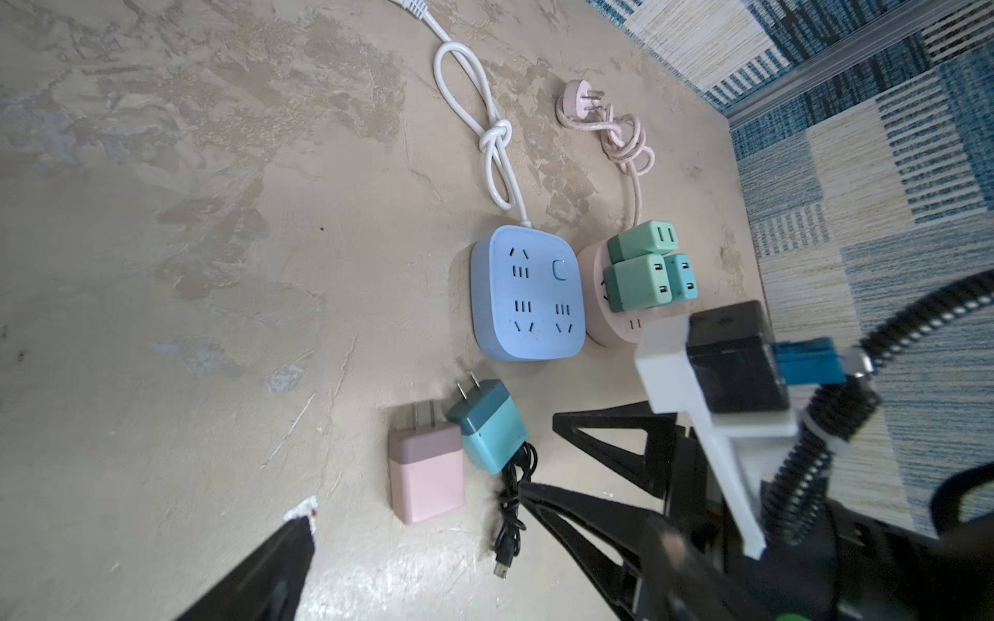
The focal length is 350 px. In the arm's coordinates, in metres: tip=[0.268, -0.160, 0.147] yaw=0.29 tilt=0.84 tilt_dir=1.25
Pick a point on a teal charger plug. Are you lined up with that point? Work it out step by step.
Teal charger plug: at (484, 415)
Where the gripper would land if lowered vertically: (348, 432)
Offset right in the image ≈ 0.079 m
Offset up in the image ≈ 0.007 m
Image right, in the arm's axes = (cos(yaw), sin(yaw)) = (cos(0.29), sin(0.29)) = (0.958, 0.286)
Image up, in the arm's axes = (-sin(yaw), cos(yaw)) = (-0.286, 0.958)
Move = offset right · image right + offset up · image up = 0.079 · (0.958, 0.286) + 0.007 · (-0.286, 0.958) = (0.074, 0.029) m
Goal = tip + move = (0.268, -0.160) + (0.074, 0.029) = (0.342, -0.131) m
Length of the move = √(0.074² + 0.029²) = 0.079 m
Lined up (within 0.02 m)? 0.079 ≥ 0.02, so no
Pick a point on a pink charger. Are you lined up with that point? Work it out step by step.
Pink charger: at (422, 451)
Where the gripper would land if lowered vertically: (348, 432)
Offset right in the image ≈ 0.036 m
Offset up in the image ≈ -0.010 m
Image right, in the arm's axes = (cos(yaw), sin(yaw)) = (cos(0.29), sin(0.29)) = (0.958, 0.286)
Image up, in the arm's axes = (-sin(yaw), cos(yaw)) = (-0.286, 0.958)
Move = offset right · image right + offset up · image up = 0.036 · (0.958, 0.286) + (-0.010) · (-0.286, 0.958) = (0.037, 0.001) m
Goal = tip + move = (0.268, -0.160) + (0.037, 0.001) = (0.305, -0.159) m
Length of the move = √(0.037² + 0.001²) = 0.037 m
Lined up (within 0.02 m)? 0.037 ≥ 0.02, so no
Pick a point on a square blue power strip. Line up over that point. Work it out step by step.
Square blue power strip: at (526, 292)
Where the gripper would land if lowered vertically: (348, 432)
Offset right in the image ≈ 0.118 m
Offset up in the image ≈ 0.089 m
Image right, in the arm's axes = (cos(yaw), sin(yaw)) = (cos(0.29), sin(0.29)) = (0.958, 0.286)
Image up, in the arm's axes = (-sin(yaw), cos(yaw)) = (-0.286, 0.958)
Move = offset right · image right + offset up · image up = 0.118 · (0.958, 0.286) + 0.089 · (-0.286, 0.958) = (0.088, 0.119) m
Goal = tip + move = (0.268, -0.160) + (0.088, 0.119) = (0.356, -0.041) m
Length of the move = √(0.088² + 0.119²) = 0.148 m
Lined up before the move (within 0.02 m)? 0.148 ≥ 0.02, so no
